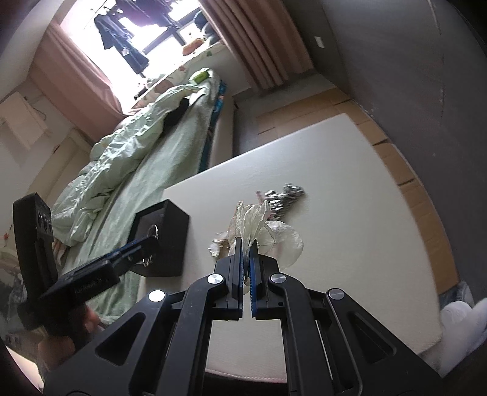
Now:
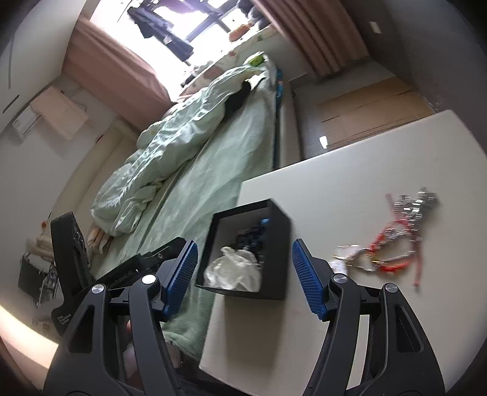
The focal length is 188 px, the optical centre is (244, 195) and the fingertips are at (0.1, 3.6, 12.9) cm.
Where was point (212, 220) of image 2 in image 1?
[134, 219]
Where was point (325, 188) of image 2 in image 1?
[215, 190]
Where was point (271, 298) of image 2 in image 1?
[172, 275]
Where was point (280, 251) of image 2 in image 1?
[174, 238]
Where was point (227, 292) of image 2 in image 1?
[146, 274]
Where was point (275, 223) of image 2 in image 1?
[169, 217]
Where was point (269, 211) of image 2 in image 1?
[165, 209]
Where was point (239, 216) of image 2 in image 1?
[151, 215]
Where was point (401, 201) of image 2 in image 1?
[268, 196]
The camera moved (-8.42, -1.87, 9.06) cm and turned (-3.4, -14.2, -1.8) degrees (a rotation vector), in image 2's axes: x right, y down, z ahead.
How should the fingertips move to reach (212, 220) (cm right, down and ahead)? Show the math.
Same point in image 1: (134, 219)
Lens distortion: too large to triangulate
Depth by eye ≈ 28.3 cm
Right of the camera = (x - centre x) × depth / focal length = (212 - 244) × 28.3 / 188 = -4.8 cm
Down from the camera = (y - centre y) × depth / focal length = (220 - 195) × 28.3 / 188 = 3.8 cm
From the fingertips = (right, down, depth) - fingertips = (-4.8, 3.8, 28.3) - (0.1, 3.6, 12.9) = (-4.9, 0.2, 15.4) cm
If I closed now, would that point be between the fingertips? no
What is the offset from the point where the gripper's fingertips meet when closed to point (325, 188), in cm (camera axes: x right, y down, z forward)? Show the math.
Same point in image 1: (215, 190)
Lens distortion: too large to triangulate
Depth by eye ≈ 25.4 cm
Right of the camera ≈ 11.9 cm
Down from the camera ≈ -1.0 cm
From the fingertips = (right, down, depth) - fingertips = (11.9, -1.0, 25.4) - (0.1, 3.6, 12.9) = (11.8, -4.6, 12.5) cm
If I closed now, would that point be between the fingertips? no
